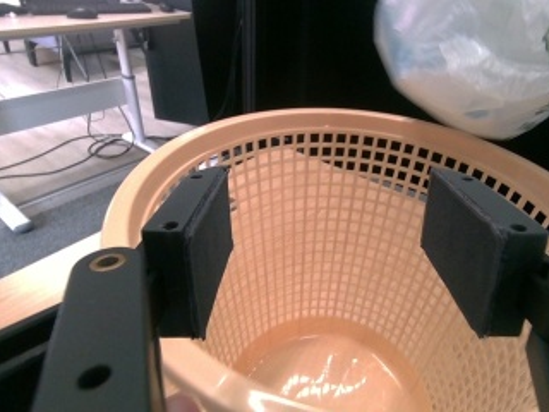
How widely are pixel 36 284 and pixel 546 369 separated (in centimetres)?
56.0

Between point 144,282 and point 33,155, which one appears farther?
point 33,155

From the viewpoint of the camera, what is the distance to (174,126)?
94.70 inches

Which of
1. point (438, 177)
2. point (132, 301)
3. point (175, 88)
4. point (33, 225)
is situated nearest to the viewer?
point (132, 301)

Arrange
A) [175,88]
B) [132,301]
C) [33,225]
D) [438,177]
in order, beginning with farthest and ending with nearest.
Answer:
[175,88]
[33,225]
[438,177]
[132,301]

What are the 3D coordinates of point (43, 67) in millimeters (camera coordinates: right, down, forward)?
(-1877, -1132, 3207)

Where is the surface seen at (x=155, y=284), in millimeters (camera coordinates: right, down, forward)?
(-25, 16, 81)

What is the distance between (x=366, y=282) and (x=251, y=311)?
0.375 ft

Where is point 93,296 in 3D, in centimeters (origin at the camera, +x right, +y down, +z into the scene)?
(-3.2, 1.6, 6.9)

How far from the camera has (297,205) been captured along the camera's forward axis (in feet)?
1.126

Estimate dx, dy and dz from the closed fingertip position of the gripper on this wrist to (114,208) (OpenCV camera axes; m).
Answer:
(-0.094, 0.006, 0.087)

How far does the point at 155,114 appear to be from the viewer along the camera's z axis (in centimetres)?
231.2

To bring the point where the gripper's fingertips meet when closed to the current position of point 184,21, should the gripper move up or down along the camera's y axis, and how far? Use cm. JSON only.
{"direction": "up", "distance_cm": 85.7}

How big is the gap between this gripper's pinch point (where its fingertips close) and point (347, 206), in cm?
24.6

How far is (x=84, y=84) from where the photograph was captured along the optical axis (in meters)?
1.899

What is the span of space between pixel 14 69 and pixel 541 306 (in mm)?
3843

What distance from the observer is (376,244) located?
0.348 meters

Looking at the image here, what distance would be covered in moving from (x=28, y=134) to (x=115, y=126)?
0.466 metres

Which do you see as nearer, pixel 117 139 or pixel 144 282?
pixel 144 282

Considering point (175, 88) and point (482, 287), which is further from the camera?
point (175, 88)

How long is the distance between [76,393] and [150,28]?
7.292 ft

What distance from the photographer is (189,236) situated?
0.080 m

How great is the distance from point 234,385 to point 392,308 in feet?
0.882

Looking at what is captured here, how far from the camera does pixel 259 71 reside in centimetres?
154.9

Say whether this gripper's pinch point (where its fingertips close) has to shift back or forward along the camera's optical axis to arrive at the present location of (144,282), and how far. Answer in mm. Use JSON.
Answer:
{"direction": "back", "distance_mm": 33}

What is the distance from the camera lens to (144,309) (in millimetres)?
66

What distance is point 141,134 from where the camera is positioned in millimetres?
2157
